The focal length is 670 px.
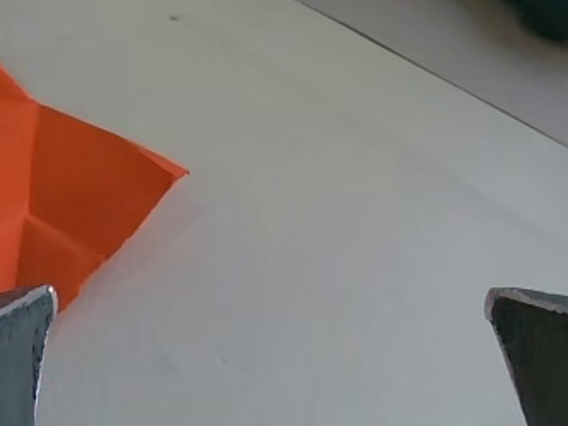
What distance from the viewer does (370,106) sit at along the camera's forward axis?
0.26 meters

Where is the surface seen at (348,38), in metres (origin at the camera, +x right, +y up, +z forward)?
(0.027, 0.075, 0.292)

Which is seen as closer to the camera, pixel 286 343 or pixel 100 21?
pixel 286 343

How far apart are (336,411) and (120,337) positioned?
57mm

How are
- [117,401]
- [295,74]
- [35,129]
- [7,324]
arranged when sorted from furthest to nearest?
1. [295,74]
2. [35,129]
3. [117,401]
4. [7,324]

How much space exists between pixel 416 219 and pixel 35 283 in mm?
121

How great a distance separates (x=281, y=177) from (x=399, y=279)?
0.168 ft

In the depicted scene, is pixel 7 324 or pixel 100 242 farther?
pixel 100 242

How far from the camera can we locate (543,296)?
0.10 meters

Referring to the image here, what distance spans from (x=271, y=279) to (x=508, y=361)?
9.4 centimetres

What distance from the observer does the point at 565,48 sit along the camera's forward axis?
0.33 m

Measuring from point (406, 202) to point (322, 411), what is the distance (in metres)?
0.09

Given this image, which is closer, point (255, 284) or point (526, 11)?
point (255, 284)

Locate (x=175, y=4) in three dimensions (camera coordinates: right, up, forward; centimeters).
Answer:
(-4.6, 8.7, 27.9)

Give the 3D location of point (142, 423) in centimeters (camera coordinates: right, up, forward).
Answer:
(-3.3, -4.9, 15.2)

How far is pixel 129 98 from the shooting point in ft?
0.75

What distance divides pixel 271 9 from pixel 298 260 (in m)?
0.14

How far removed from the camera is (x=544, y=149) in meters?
0.27

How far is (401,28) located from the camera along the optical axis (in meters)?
0.31

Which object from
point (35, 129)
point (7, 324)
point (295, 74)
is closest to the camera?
point (7, 324)

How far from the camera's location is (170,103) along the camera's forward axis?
0.23 m

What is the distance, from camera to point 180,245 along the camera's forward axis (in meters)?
0.19

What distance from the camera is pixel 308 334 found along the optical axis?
181 millimetres
